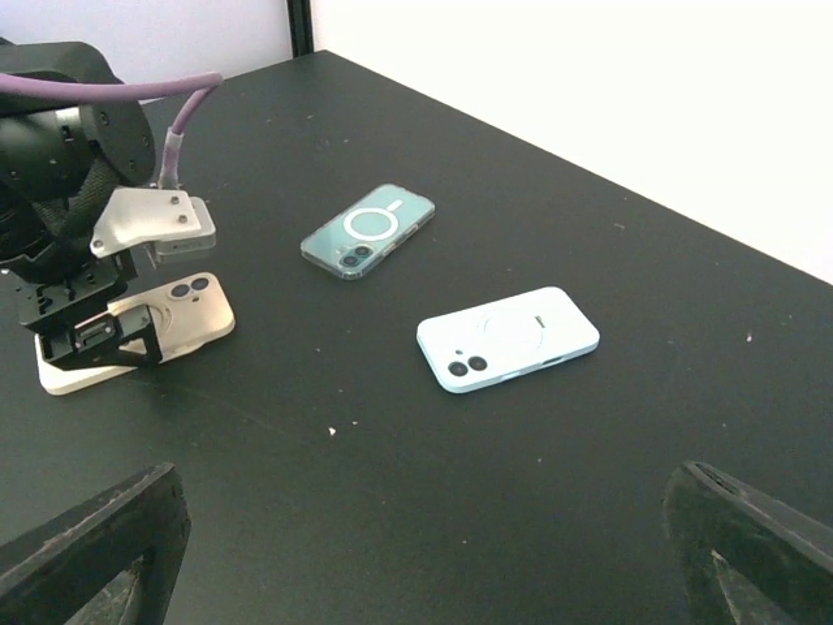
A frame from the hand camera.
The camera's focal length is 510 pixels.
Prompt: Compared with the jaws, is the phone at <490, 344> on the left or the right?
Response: Right

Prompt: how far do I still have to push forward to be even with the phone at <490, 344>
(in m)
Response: 0.305 m

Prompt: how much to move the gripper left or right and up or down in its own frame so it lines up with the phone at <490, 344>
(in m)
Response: 0.058 m to the right / 0.139 m down

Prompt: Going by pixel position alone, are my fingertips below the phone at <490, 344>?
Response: Yes

